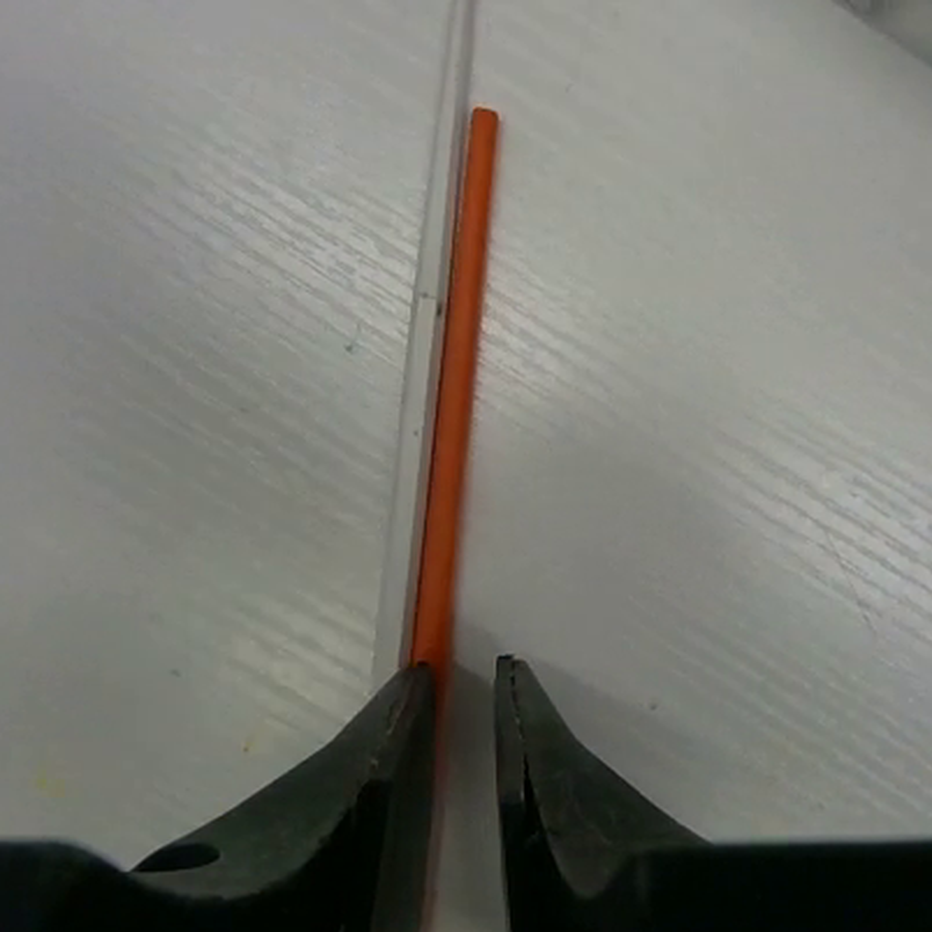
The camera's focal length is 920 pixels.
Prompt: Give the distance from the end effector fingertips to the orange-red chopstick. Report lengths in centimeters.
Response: 1.0cm

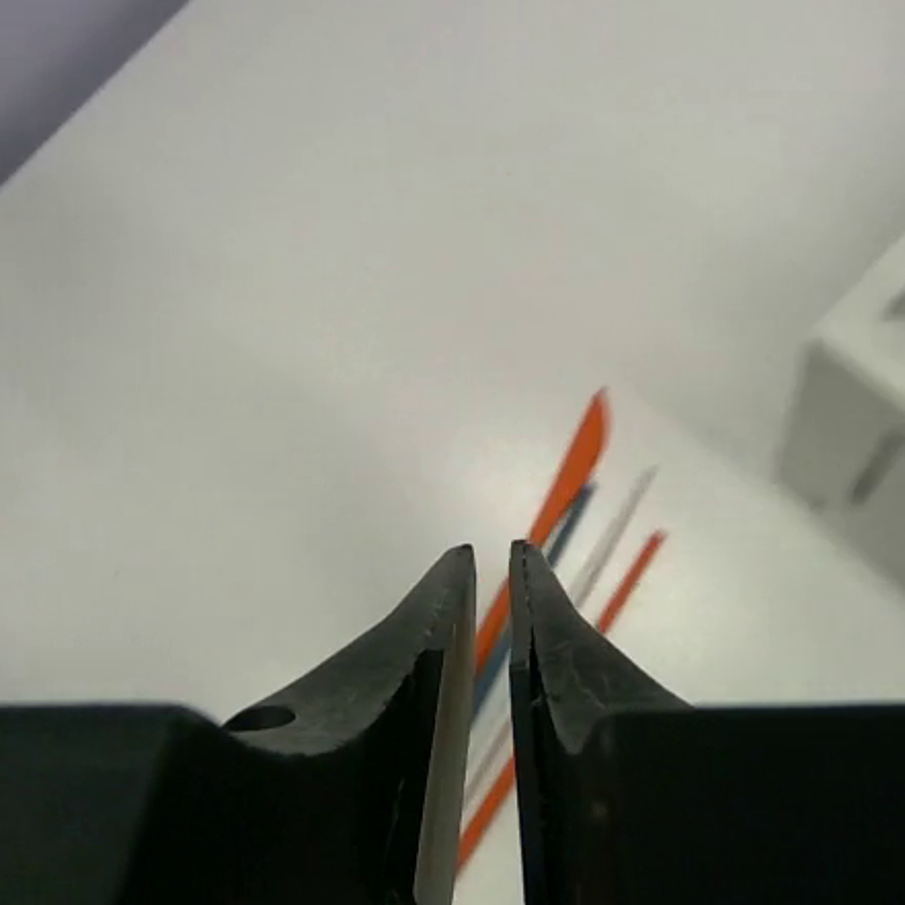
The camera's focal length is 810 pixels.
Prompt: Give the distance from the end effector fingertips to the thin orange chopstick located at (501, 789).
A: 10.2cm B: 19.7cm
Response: B

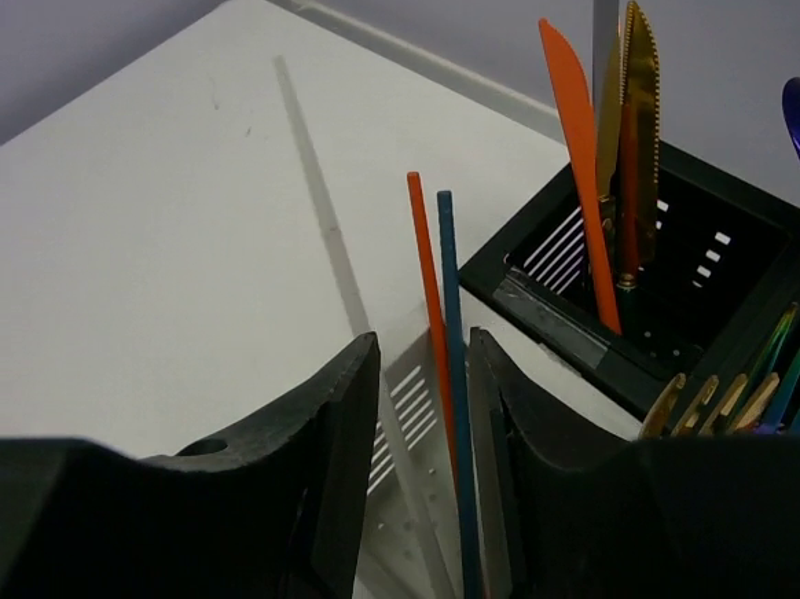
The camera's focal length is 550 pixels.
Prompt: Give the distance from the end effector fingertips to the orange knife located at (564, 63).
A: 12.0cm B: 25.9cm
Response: A

